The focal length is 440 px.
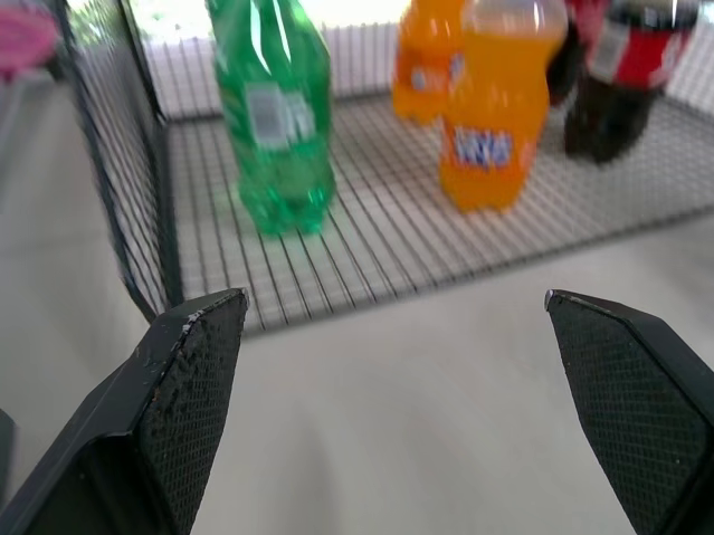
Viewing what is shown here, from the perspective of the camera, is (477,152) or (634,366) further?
(477,152)

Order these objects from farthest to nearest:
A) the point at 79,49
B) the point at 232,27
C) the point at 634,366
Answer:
the point at 232,27
the point at 79,49
the point at 634,366

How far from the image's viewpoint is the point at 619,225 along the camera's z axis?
11.61 inches

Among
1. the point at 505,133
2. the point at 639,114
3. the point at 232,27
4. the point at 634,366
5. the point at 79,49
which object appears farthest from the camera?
the point at 639,114

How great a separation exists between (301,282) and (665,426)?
202 millimetres

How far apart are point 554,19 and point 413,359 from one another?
19.2 centimetres

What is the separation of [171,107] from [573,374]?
39.7 centimetres

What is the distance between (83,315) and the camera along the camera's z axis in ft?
0.733

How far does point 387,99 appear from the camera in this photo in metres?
0.424

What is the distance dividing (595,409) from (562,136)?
14.03 inches

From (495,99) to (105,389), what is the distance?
24.3 centimetres

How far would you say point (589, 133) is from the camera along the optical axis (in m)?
0.331

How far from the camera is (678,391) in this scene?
0.061 metres

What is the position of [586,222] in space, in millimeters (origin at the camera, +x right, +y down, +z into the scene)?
(156, -31, 297)

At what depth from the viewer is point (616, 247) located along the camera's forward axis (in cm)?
27.7

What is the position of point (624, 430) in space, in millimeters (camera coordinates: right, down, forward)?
(45, 27, 72)

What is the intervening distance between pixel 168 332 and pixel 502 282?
213 mm

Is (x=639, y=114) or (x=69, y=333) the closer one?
(x=69, y=333)

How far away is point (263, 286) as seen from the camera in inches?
9.67

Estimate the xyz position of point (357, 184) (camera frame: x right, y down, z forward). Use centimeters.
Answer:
(0.0, -6.1, 32.4)

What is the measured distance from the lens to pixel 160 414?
0.199 feet

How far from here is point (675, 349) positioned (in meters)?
0.068

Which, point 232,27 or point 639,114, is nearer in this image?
point 232,27
